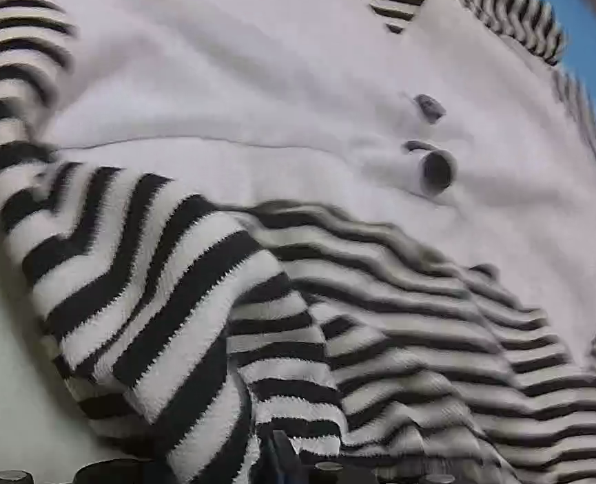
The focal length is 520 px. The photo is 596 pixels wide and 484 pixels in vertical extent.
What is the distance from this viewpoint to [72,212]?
0.487 ft

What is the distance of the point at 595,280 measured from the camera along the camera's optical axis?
374 millimetres

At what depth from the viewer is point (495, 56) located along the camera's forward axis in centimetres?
40.5

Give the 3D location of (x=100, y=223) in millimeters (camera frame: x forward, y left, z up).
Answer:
(148, 59, 7)

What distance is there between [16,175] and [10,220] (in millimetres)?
16

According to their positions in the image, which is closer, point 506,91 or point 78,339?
point 78,339

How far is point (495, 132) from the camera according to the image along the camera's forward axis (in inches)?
13.73

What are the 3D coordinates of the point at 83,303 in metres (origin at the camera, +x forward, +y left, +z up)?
(0.132, 0.059, -0.016)

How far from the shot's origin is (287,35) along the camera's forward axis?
0.279 meters

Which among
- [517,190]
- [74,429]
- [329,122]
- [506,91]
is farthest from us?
[506,91]

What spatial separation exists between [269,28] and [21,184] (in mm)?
179

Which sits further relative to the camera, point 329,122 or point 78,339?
point 329,122

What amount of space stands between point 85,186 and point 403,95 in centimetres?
21.5

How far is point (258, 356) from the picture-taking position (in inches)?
6.19

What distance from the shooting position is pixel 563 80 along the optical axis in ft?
1.582

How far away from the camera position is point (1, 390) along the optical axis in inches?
5.65

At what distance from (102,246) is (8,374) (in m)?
0.056

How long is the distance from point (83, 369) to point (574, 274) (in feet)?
1.186

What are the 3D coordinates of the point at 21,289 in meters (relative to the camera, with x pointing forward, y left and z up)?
(0.161, 0.096, -0.014)

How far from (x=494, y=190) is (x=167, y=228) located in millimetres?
238

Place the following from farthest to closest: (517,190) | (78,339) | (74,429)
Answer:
1. (517,190)
2. (74,429)
3. (78,339)

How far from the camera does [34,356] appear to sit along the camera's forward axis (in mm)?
154
